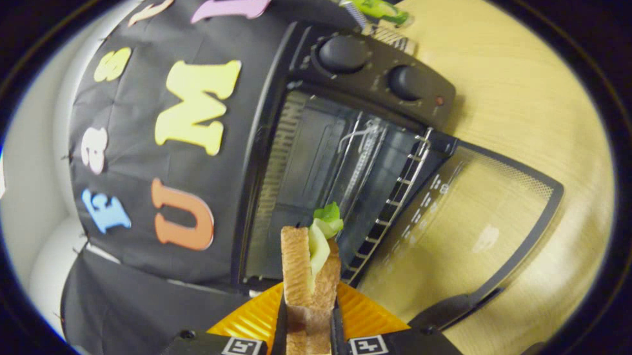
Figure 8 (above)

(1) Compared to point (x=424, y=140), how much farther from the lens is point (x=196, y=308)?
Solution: By about 41.2 cm.
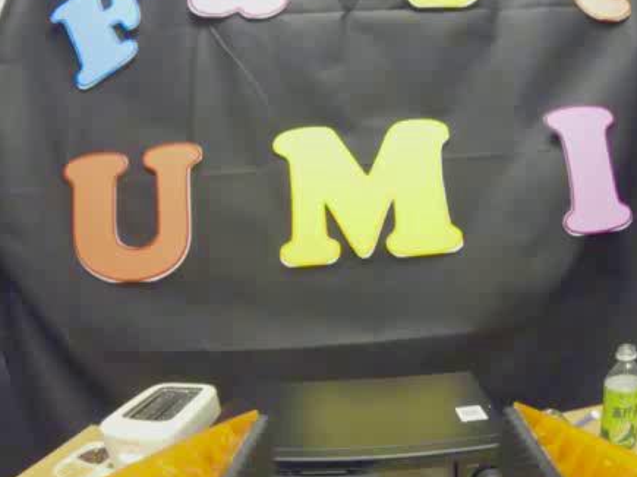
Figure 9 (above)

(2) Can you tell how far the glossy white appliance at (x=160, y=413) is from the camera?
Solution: It's 62.5 cm away.
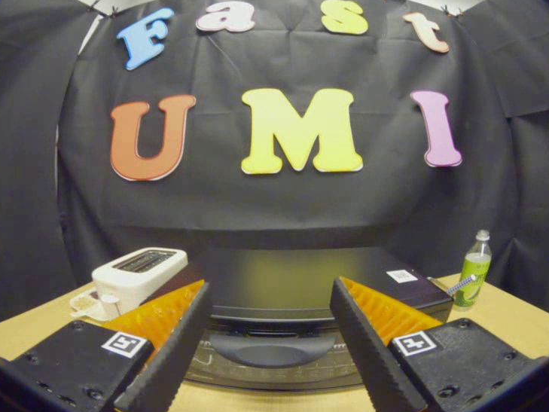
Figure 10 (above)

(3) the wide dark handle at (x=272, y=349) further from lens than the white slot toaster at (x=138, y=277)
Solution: Nope
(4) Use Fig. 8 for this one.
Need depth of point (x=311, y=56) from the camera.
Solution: Somewhere near 12.4 cm.
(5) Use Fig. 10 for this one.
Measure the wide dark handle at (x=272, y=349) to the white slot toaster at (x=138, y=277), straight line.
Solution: About 28.2 cm apart.
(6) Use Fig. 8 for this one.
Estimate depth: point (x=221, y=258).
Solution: Roughly 69.6 cm.
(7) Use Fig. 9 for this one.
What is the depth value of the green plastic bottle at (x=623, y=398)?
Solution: Close to 49.3 cm.
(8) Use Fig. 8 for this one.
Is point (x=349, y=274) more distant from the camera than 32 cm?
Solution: Nope
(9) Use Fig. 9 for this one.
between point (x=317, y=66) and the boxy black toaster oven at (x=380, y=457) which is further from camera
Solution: Probably point (x=317, y=66).
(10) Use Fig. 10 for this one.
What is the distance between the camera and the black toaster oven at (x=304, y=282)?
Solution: I'd say 28.9 cm.
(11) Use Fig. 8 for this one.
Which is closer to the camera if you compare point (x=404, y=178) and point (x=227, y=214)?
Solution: The nearer one is point (x=404, y=178).
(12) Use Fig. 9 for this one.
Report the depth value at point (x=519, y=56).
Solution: Looks like 87.6 cm.
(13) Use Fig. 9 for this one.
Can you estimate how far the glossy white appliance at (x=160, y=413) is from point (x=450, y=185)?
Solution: Estimated: 69.2 cm.
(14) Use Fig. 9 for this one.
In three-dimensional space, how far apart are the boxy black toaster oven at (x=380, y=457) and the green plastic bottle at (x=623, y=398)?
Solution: About 35.2 cm apart.
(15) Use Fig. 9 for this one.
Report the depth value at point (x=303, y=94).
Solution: The depth is 91.9 cm.
